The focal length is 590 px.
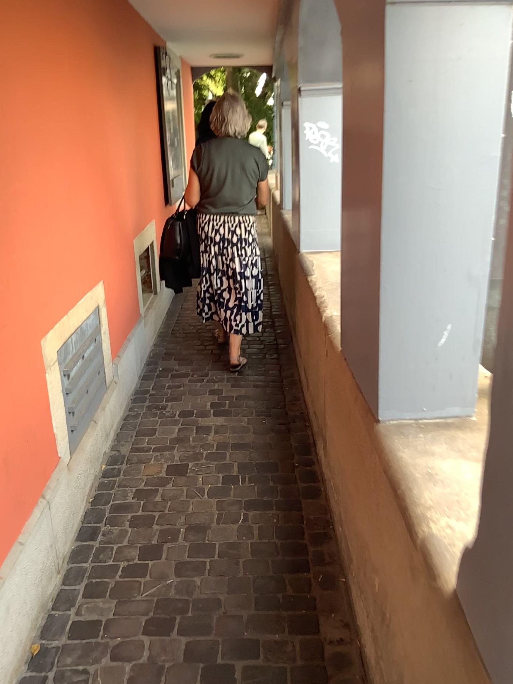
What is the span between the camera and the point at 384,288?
4.33 ft

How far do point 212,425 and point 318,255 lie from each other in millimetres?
1128

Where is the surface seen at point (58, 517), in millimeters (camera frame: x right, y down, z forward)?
(-660, 586, 1984)

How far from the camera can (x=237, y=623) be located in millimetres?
1831

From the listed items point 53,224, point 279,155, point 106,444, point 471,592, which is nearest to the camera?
point 471,592

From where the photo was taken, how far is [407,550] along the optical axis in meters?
1.14

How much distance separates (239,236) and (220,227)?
0.43ft

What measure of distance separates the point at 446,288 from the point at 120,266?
7.53 ft

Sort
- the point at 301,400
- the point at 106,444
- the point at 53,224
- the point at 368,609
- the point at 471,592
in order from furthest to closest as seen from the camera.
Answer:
the point at 301,400, the point at 106,444, the point at 53,224, the point at 368,609, the point at 471,592

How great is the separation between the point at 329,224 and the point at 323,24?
100cm

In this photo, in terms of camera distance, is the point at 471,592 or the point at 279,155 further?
the point at 279,155

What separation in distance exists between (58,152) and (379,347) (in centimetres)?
149

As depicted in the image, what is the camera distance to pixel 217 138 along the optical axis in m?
3.47

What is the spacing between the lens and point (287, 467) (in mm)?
2690

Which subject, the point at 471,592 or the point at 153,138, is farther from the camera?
the point at 153,138

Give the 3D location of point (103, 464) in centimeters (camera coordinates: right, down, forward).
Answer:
(-69, 55, 268)

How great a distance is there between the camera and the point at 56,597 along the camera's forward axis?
1.94 m

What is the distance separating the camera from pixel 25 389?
179 cm

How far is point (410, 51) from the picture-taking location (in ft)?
3.91

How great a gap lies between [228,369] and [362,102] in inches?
96.5

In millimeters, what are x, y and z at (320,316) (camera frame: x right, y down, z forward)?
(346, -136, 3192)

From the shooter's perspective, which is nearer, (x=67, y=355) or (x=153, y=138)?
(x=67, y=355)

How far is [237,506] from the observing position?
7.89ft
